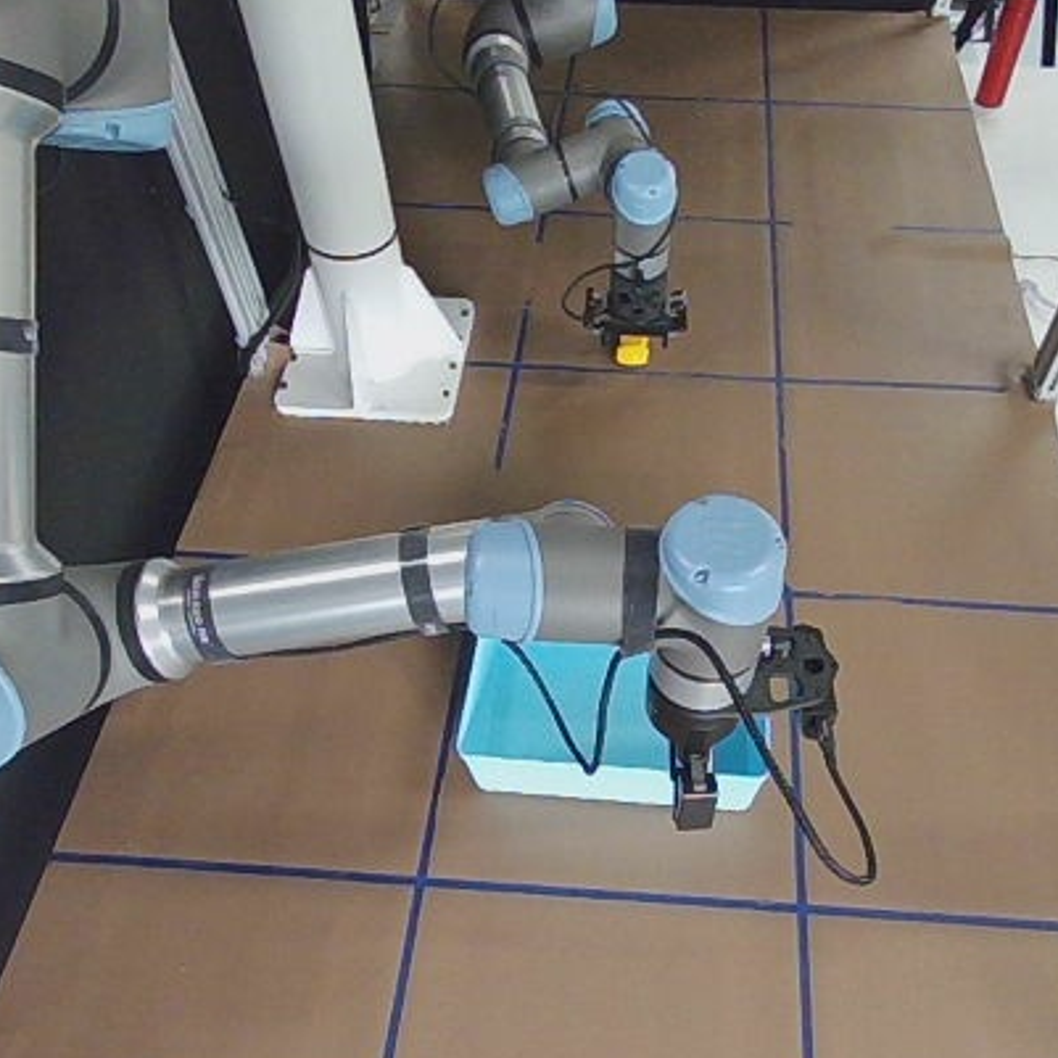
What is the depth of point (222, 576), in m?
0.722
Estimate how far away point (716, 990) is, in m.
0.959
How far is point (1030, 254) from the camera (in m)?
1.807
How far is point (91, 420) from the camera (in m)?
1.223
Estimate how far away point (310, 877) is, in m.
1.027
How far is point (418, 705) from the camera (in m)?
1.145
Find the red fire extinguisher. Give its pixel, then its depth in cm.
(1011, 30), 200.2 cm
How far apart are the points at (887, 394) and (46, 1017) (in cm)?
130.2
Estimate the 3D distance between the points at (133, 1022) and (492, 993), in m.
0.347
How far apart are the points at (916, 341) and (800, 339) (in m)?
0.179
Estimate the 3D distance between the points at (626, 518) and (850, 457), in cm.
33.8
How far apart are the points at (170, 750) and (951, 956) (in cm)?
87.7
